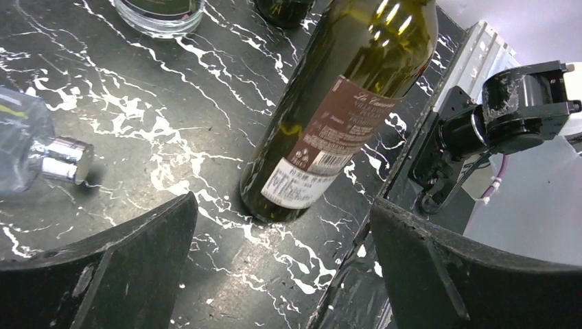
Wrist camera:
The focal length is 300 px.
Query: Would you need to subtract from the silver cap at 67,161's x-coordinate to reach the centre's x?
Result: No.
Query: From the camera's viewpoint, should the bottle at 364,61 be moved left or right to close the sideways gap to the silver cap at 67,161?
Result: Left.
